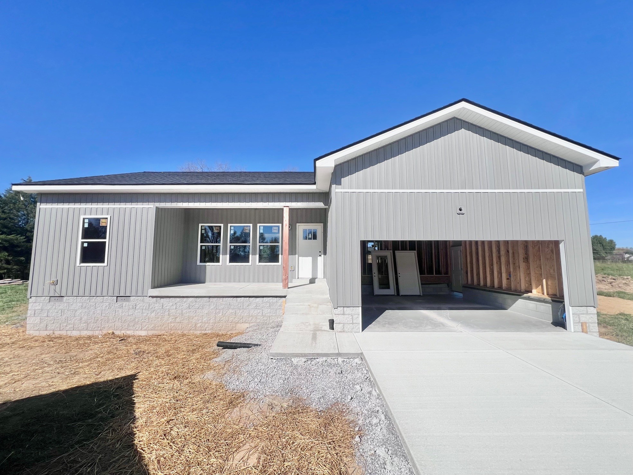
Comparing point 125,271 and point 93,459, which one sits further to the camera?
point 125,271

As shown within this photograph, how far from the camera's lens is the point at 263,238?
913 centimetres

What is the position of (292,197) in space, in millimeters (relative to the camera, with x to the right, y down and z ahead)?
(-710, -1178, 7604)

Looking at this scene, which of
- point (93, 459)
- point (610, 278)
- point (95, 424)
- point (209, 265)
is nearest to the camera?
point (93, 459)

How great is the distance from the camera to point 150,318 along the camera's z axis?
7.01 meters

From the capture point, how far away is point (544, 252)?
6.48 meters

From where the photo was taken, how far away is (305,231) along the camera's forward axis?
9273 mm

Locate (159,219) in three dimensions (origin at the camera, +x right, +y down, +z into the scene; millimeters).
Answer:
(-4697, -546, 7689)

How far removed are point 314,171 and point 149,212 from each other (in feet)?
16.6

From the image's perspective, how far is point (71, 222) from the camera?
24.0ft

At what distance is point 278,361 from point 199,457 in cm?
183

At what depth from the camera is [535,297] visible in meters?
6.56

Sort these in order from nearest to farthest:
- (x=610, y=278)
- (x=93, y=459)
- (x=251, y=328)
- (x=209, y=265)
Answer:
(x=93, y=459) → (x=251, y=328) → (x=209, y=265) → (x=610, y=278)

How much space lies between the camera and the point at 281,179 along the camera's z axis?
886cm

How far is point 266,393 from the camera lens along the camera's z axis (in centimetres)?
340

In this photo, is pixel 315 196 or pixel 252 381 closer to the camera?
pixel 252 381

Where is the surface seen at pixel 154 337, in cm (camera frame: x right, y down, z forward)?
(-423, 260, 669)

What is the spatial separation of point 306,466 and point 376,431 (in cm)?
78

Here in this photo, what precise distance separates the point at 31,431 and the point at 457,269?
451 inches

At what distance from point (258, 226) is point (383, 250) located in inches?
207

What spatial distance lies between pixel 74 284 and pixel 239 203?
5011 mm

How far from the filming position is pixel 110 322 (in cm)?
701

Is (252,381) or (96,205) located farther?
(96,205)
